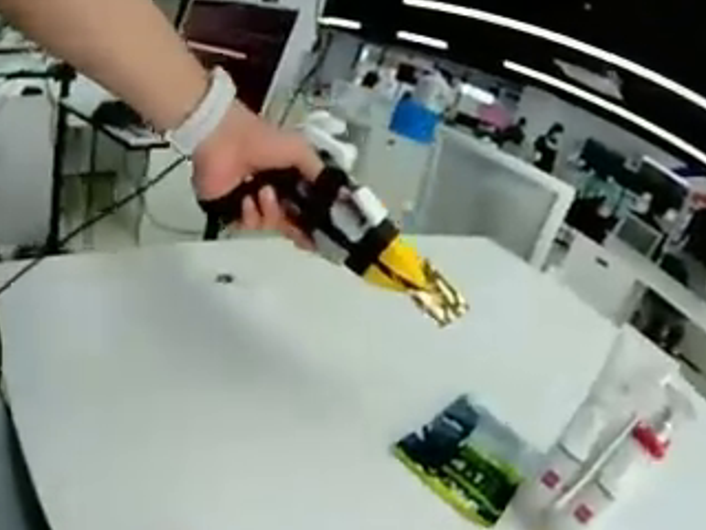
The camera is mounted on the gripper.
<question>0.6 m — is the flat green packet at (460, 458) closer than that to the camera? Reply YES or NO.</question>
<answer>YES</answer>
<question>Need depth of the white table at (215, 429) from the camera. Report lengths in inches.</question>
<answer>~13.4 in</answer>
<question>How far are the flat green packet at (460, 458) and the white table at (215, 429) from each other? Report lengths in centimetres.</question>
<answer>~22.2 cm</answer>
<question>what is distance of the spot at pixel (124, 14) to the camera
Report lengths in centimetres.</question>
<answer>~23.9 cm</answer>
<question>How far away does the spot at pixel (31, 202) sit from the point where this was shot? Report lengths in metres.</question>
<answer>~1.480 m</answer>
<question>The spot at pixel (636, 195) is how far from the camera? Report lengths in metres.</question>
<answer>~4.283 m</answer>
